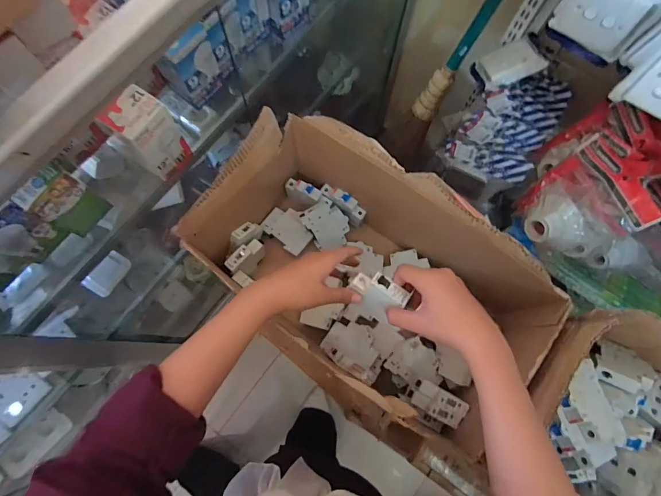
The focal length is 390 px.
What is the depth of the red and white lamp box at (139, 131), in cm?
51.3
